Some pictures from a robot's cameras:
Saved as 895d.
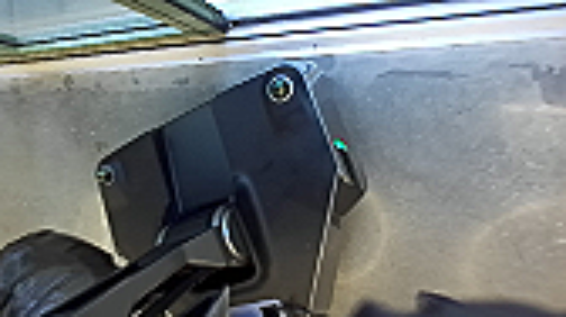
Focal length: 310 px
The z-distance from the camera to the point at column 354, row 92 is 88.5cm.
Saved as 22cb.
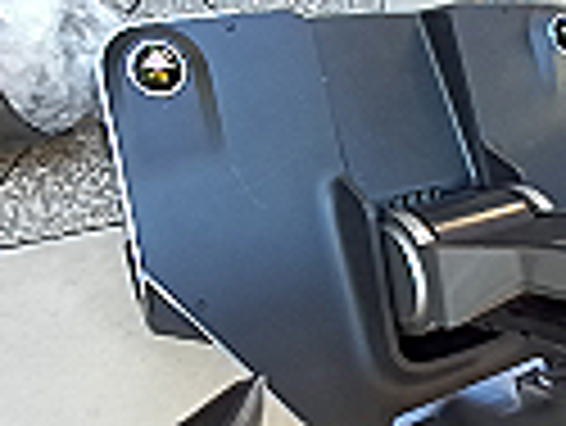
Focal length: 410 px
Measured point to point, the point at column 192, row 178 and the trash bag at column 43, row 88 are 25.2cm apart.
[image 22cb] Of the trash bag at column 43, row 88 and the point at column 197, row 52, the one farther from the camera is the trash bag at column 43, row 88.
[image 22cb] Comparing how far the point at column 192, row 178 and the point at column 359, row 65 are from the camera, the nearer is the point at column 192, row 178.
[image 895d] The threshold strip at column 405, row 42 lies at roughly 80.6cm from the camera.
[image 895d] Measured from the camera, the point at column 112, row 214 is 81.2cm away.
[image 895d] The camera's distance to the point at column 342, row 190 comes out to 60.8cm.
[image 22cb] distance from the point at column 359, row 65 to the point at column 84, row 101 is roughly 36.9cm
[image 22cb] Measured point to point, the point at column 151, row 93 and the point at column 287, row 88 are 14.0cm apart.
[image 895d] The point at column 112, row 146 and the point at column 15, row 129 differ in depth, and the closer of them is the point at column 112, row 146.
